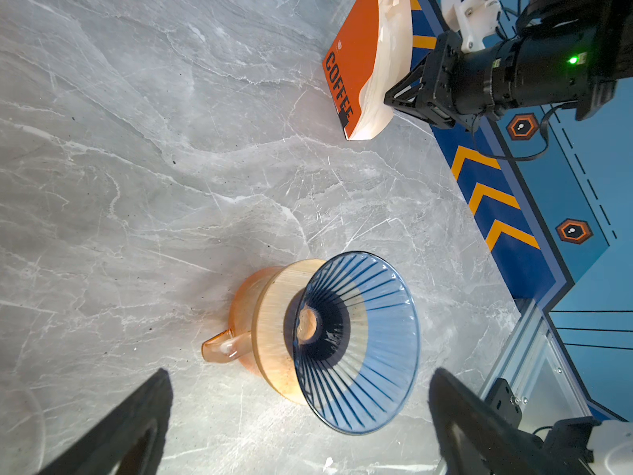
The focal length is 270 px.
3D distance between pixel (501, 382) and the dripper seen at (368, 341): 403 mm
the dripper seen at (368, 341) camera distance: 206 mm
camera-to-pixel (558, 83) distance: 228 mm
